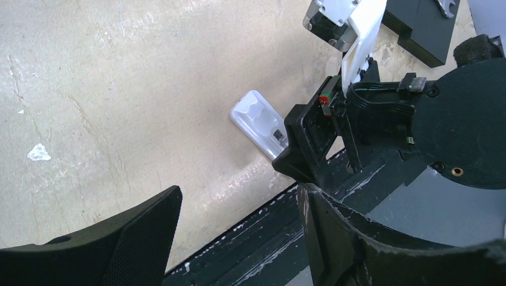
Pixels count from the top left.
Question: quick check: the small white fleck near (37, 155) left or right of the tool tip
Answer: I'd say left.

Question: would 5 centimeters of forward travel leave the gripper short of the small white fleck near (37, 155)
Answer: yes

